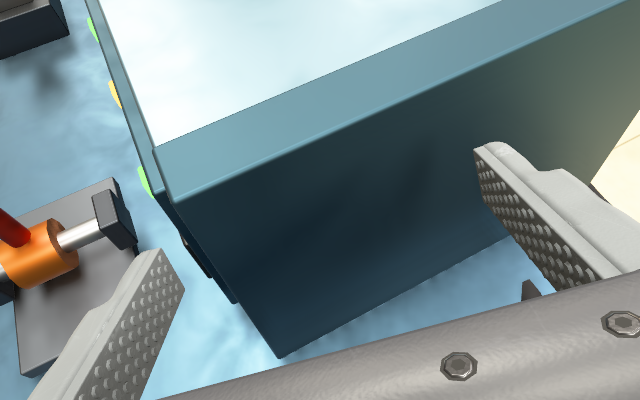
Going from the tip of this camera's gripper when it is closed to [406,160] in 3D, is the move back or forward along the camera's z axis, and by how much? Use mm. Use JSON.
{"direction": "forward", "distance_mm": 47}

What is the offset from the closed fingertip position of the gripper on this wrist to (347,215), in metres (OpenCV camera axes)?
(0.014, -0.001, 0.059)

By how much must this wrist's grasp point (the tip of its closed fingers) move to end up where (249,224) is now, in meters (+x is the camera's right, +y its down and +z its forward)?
(-0.029, 0.002, 0.027)

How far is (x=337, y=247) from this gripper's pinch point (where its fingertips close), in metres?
0.08

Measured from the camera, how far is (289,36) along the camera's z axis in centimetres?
20.8

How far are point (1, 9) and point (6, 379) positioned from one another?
0.44 meters

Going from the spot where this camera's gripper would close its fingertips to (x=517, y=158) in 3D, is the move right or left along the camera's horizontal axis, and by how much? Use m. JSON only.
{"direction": "right", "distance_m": 0.057}

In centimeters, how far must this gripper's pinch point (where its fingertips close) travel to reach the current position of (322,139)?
3.2

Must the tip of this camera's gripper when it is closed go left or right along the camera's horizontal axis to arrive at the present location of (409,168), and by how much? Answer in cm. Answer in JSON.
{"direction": "right", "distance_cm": 4.2}

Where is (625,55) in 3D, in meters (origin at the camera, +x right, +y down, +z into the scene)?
(0.154, -0.073, 0.225)

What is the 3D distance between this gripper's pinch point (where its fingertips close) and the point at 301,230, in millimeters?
51

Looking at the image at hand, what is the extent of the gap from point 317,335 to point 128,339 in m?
0.21

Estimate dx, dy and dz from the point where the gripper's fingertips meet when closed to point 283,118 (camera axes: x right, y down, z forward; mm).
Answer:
(-14, -39, 14)

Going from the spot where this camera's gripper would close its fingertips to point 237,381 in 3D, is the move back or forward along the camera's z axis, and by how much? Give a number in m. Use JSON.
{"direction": "back", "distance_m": 0.087}

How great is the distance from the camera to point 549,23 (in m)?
0.18

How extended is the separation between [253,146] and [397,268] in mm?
167

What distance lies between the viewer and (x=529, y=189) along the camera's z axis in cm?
11.3

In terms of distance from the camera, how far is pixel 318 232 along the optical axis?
0.702 feet

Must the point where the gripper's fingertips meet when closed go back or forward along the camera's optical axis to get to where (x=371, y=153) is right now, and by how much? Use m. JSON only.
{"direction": "forward", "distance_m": 0.030}

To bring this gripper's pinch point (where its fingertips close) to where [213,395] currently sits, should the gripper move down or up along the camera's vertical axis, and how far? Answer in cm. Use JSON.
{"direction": "down", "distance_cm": 2.1}
